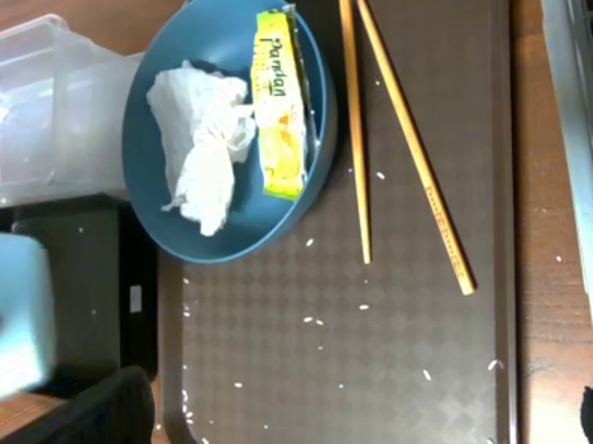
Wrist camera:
Would the gripper still be short of the brown serving tray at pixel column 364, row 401 after advancing 0.4 meters in the direction it points?
Answer:
no
How do I reposition the tool tip sideways and up or down so it's aimed at the blue plate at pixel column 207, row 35, in meters? Count right and up as positive.
Answer:
(-0.125, +0.051)
How far into the scene is the blue plate, counting from the camera, in meters?
Answer:
0.388
